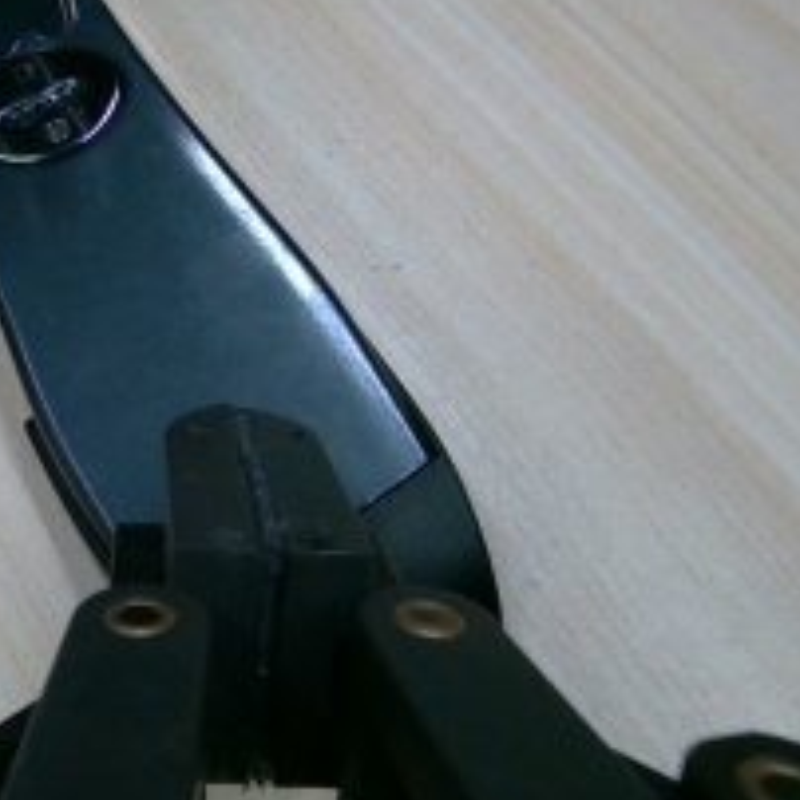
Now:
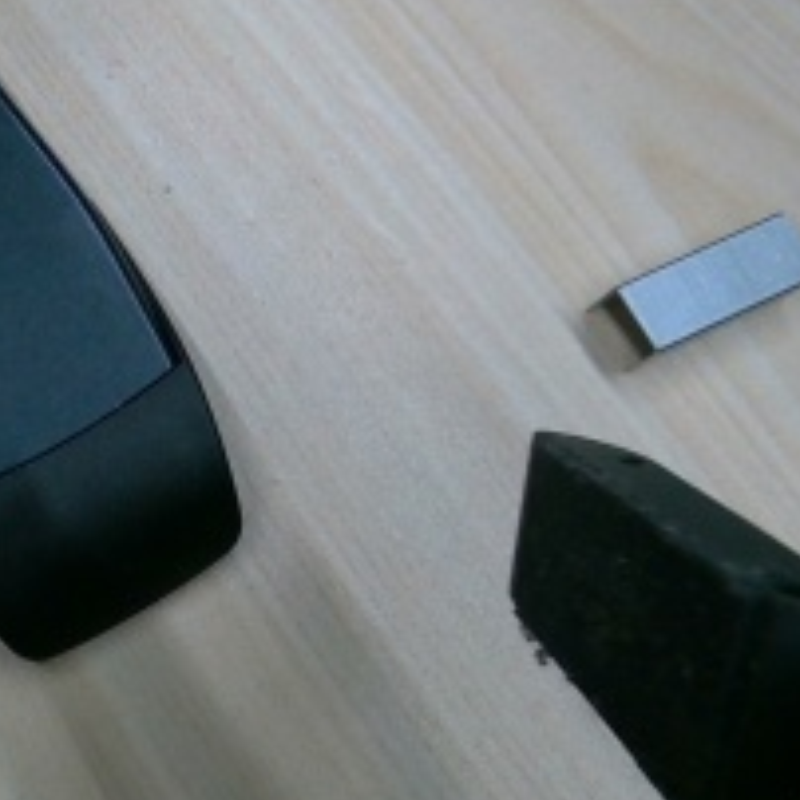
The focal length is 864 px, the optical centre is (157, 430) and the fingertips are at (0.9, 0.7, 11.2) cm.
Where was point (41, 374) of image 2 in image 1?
[288, 463]
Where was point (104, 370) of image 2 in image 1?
[355, 461]
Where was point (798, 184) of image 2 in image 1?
out of view
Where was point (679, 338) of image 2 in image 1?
out of view
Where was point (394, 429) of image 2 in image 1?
[668, 528]
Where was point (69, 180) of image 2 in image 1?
[312, 270]
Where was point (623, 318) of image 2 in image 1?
out of view
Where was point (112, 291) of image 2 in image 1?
[358, 379]
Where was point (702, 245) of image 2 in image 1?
out of view
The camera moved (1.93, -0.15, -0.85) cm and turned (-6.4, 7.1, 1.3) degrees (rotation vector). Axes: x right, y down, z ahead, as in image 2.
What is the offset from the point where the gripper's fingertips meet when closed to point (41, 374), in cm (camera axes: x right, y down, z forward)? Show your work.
Match in image 1: (288, 463)
Lens distortion: small
Without the rotation = (288, 463) rotated by (6.4, -7.1, -1.3) degrees = (180, 365)
Shift in x = 180 − 41 = 139 px
Pixels from centre = 180 − 157 = 23 px
Depth = (focal length × move right − pixels from centre × move ahead) / shift = (864 × 1.93 − 23 × (-0.85)) / 139 = (1667.52 − (-19.55)) / 139 = 1687.07 / 139 = 12.1 cm
Right of the camera = (x − centre x) × depth / focal length = (41 − 157) × 12.1 / 864 = -1.6 cm
Down from the camera = (y − centre y) × depth / focal length = (374 − 430) × 12.1 / 864 = -0.8 cm
Offset = (right, down, depth) − fingertips = (-1.6, -0.8, 12.1) − (0.9, 0.7, 11.2) = (-2.5, -1.5, 0.9) cm
Between the fingers? maybe
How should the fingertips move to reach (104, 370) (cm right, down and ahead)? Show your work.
Match in image 1: (355, 461)
Lens distortion: small
Without the rotation = (355, 461) rotated by (6.4, -7.1, -1.3) degrees = (245, 361)
Shift in x = 245 − 104 = 141 px
Pixels from centre = 245 − 157 = 88 px
Depth = (focal length × move right − pixels from centre × move ahead) / shift = (864 × 1.93 − 88 × (-0.85)) / 141 = (1667.52 − (-74.8)) / 141 = 1742.32 / 141 = 12.4 cm
Right of the camera = (x − centre x) × depth / focal length = (104 − 157) × 12.4 / 864 = -0.8 cm
Down from the camera = (y − centre y) × depth / focal length = (370 − 430) × 12.4 / 864 = -0.9 cm
Offset = (right, down, depth) − fingertips = (-0.8, -0.9, 12.4) − (0.9, 0.7, 11.2) = (-1.7, -1.6, 1.2) cm
Between the fingers? maybe
